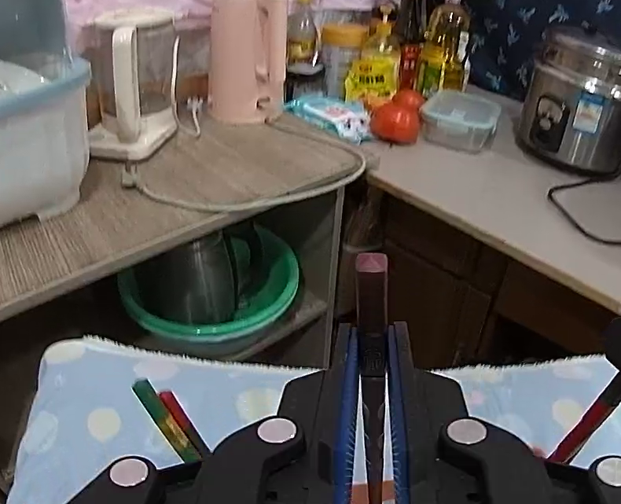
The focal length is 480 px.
What's the distance from my viewpoint to the dark brown chopstick seen at (369,299)?
Answer: 11.6 cm
Camera-wise, point (246,396) or point (167,293), which is closer?
Answer: point (246,396)
Please tell me the depth of the wooden counter seen at (233,164) as seen from the camera.
Answer: 74.8 cm
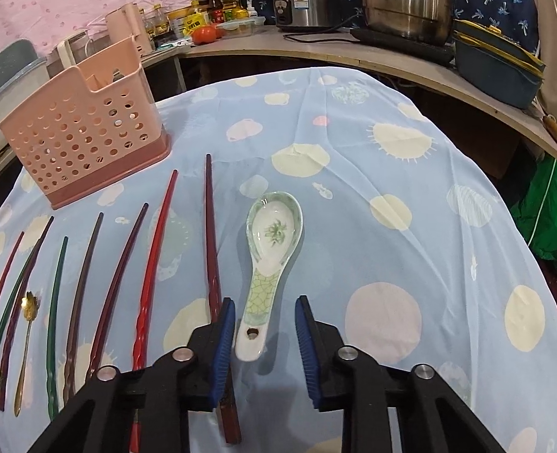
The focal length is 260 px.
What's the distance from my viewpoint to point (183,157)?
Answer: 25.9 cm
Camera-wise, point (335,74) or point (173,249), which is closer?
Answer: point (173,249)
Please tell me the depth of point (168,278) as seen from the camera.
Answer: 16.3 cm
